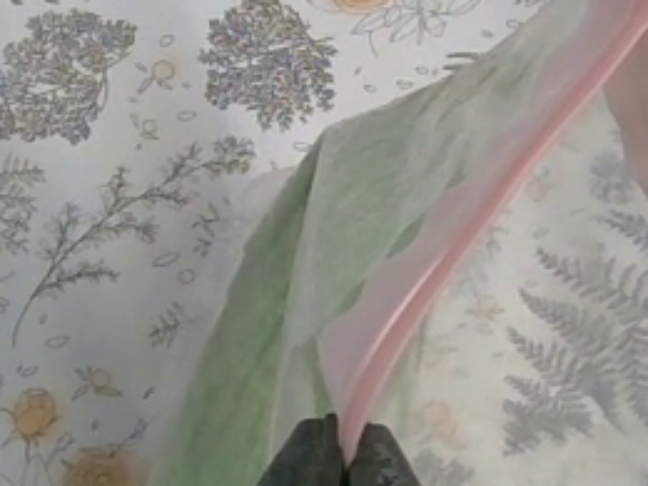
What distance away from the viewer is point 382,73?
47.7 centimetres

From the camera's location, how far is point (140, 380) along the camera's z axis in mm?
443

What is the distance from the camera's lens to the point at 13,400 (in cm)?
43.8

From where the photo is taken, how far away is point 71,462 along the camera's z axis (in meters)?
0.434

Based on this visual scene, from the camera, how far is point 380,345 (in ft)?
0.447

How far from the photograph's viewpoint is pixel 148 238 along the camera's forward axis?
0.456m

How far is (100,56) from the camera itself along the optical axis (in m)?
0.471

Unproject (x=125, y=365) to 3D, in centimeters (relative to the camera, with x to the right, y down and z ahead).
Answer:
(-8.2, 5.1, 44.4)

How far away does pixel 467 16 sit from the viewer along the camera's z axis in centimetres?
48.6

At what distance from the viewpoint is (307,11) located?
0.482 meters

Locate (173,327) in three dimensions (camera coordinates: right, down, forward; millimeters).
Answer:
(-62, 36, 448)
